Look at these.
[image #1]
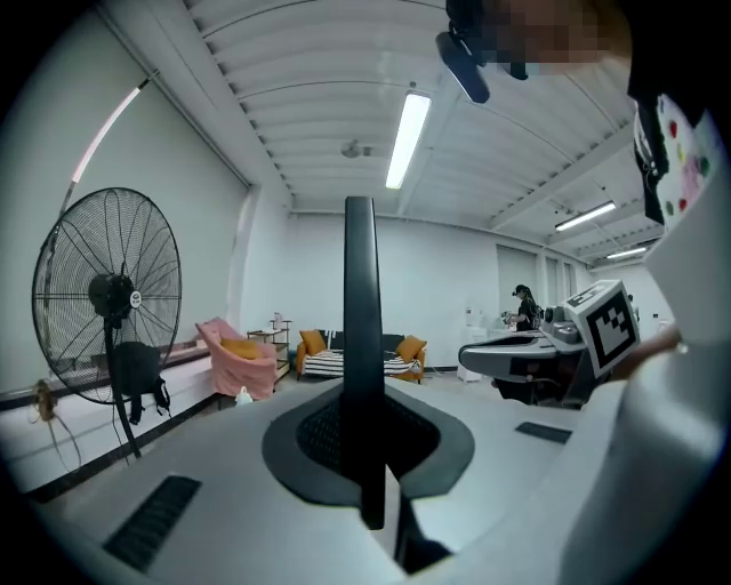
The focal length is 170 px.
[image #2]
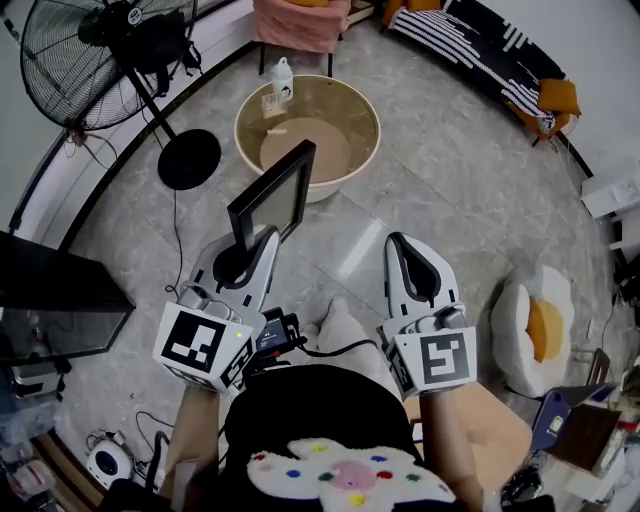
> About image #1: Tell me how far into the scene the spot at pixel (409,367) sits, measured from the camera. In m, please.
2.12
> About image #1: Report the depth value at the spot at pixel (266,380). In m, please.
1.25
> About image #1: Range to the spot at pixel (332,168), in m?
2.12
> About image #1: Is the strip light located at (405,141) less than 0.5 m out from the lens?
no
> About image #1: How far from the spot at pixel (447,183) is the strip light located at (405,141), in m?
1.30
